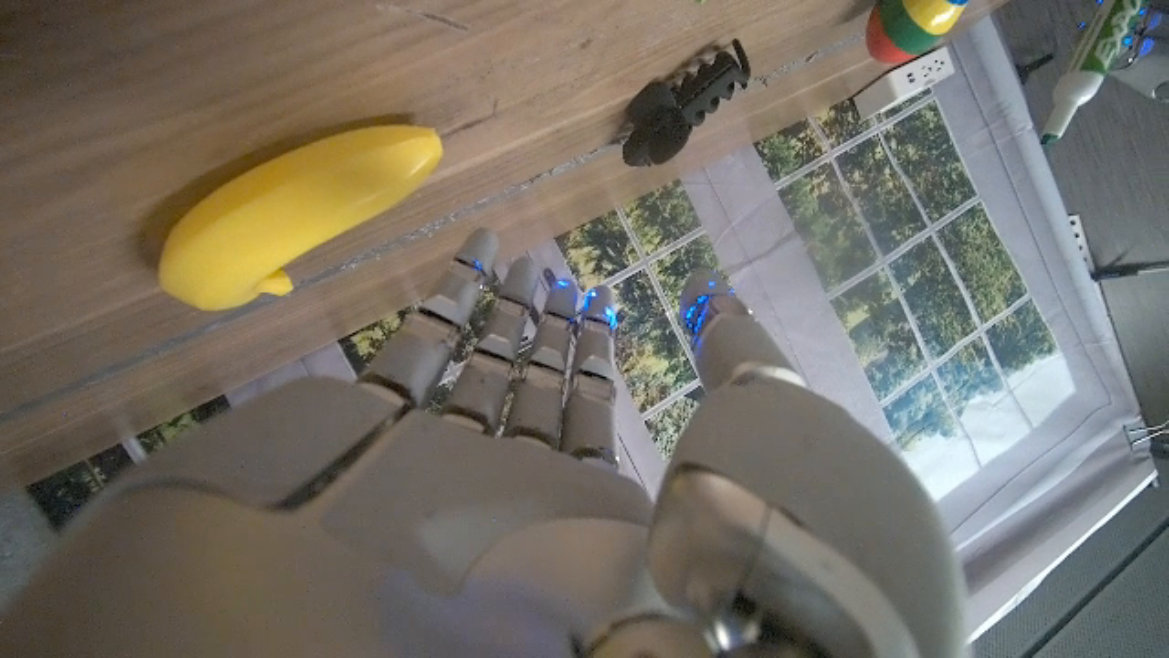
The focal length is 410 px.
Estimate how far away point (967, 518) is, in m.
0.72
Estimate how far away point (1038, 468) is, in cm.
74.8
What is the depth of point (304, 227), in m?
0.17
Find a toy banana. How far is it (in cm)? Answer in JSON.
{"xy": [294, 205], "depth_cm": 16.8}
